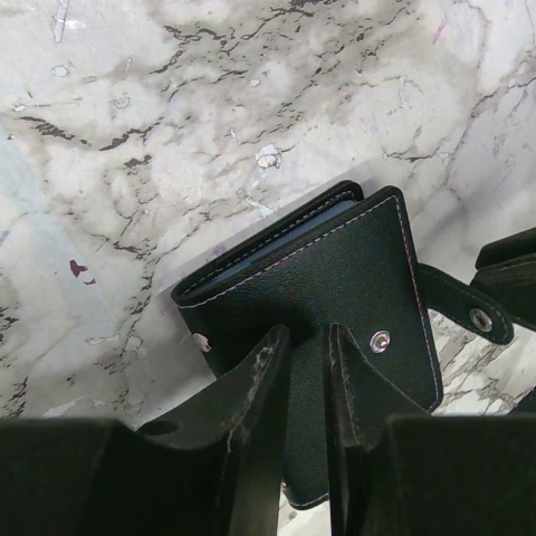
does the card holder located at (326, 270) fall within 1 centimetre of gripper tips Nope.
